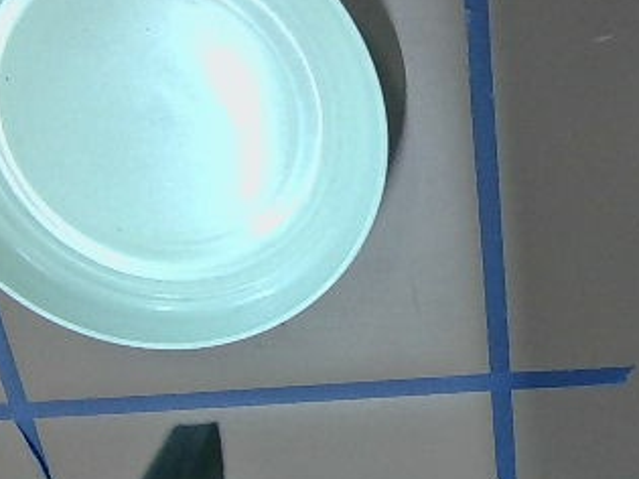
**Of the surface at column 270, row 376 and the surface at column 345, row 238, which has the smaller depth?**
surface at column 345, row 238

**If I'm looking through this camera, how far away is the plate at column 136, row 112? Use cm. Digits only.**
40.6

**i need the depth for the surface at column 631, row 453
Use cm. Digits only.**
45.4

**The surface at column 611, row 212 — depth? Use cm. Digits only.**
40.1

